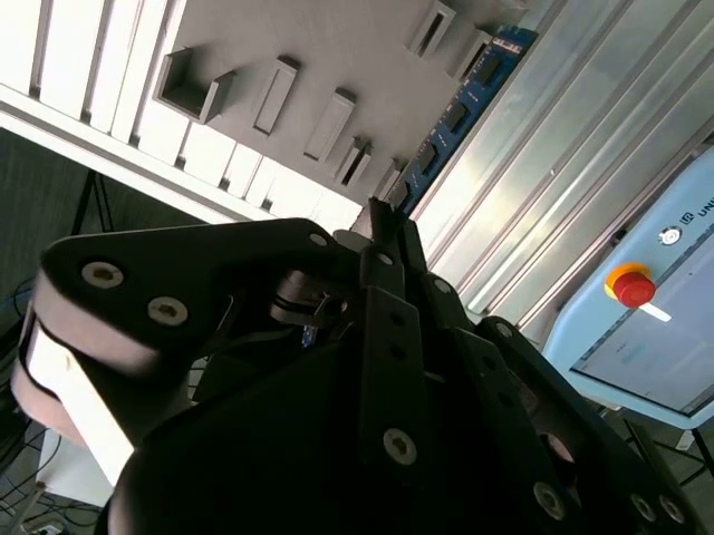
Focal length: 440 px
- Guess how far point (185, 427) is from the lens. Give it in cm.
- I'd estimate 6.1 cm.
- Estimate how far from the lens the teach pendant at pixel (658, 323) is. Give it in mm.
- I'd estimate 409 mm.
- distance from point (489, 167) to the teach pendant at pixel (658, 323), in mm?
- 224 mm or so.
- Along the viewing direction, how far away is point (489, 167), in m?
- Around 0.364 m.
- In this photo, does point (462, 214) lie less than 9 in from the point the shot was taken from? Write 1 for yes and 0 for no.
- 0
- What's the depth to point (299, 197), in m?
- I'd say 0.384 m.
